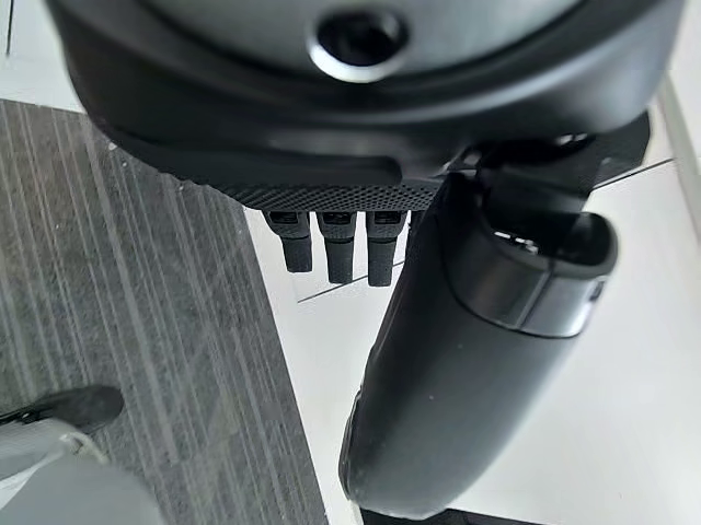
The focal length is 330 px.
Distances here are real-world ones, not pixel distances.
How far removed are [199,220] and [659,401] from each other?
76.4 cm

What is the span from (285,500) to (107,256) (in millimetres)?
583

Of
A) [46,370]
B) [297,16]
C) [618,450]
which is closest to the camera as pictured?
[297,16]

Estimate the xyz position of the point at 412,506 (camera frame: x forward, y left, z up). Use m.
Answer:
(0.082, -0.012, -0.058)

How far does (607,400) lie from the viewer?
371 millimetres

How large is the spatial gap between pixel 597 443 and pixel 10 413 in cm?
74.2

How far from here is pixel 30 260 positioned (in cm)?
46.8

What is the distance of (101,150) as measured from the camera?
55.7 centimetres

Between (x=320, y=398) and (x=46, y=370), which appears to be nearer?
(x=46, y=370)

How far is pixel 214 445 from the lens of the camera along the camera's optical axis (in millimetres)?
608

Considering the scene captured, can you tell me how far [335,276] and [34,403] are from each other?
1.756 feet

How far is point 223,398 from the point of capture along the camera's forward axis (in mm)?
639

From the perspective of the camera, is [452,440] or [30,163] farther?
[30,163]

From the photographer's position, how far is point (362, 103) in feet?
0.15

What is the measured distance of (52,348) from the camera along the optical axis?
472mm

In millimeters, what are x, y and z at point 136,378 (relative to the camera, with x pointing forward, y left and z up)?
(539, 376, -170)

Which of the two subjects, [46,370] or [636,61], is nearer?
[636,61]

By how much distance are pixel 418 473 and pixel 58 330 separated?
0.62 meters

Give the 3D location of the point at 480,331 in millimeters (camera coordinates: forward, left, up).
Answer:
(53, -18, -9)

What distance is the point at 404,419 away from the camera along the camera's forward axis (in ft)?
0.21

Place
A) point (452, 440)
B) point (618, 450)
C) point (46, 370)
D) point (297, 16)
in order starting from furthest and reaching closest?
point (46, 370)
point (618, 450)
point (452, 440)
point (297, 16)

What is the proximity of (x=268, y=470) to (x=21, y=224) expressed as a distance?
59.9cm

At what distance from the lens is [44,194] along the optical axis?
19.39 inches
